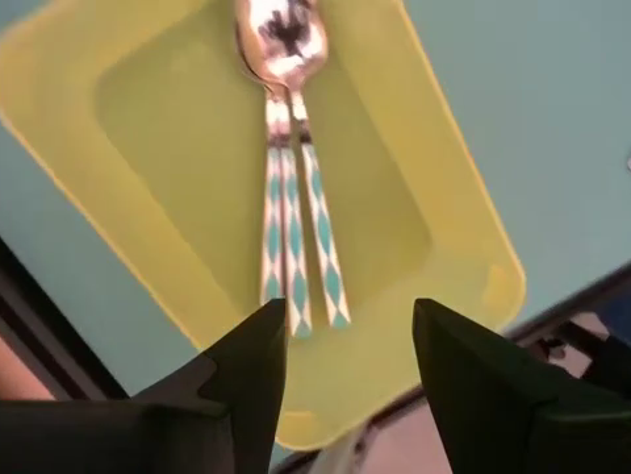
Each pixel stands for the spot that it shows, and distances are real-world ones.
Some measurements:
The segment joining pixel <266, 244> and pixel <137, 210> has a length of 6.3 centimeters.
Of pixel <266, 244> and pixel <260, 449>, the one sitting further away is pixel <266, 244>.
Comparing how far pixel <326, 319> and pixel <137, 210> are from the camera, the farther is pixel <326, 319>.
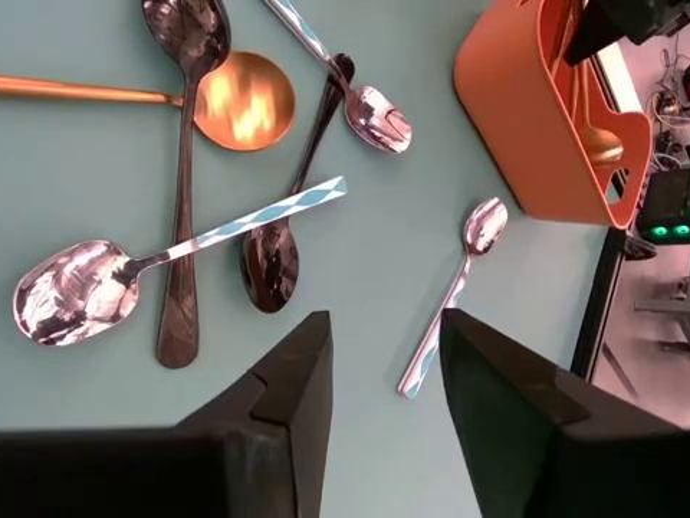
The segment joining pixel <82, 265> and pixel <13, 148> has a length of 5.3 centimeters.
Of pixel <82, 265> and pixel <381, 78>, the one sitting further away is pixel <381, 78>.
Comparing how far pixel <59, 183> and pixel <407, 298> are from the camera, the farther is pixel <407, 298>.
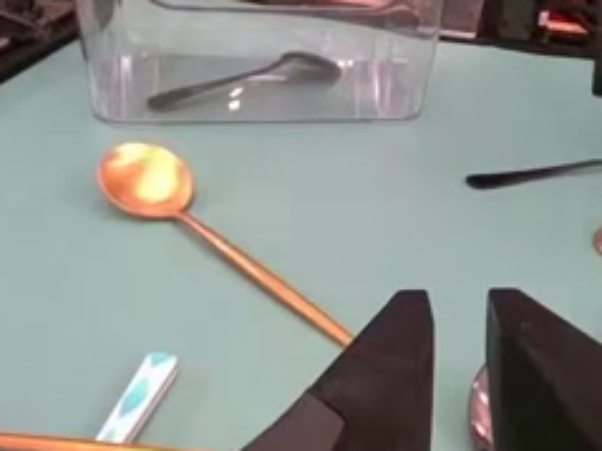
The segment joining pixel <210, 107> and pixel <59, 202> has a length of 13.8 centimeters.
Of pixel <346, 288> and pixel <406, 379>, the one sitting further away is pixel <346, 288>.
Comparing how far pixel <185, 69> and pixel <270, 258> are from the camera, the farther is pixel <185, 69>.
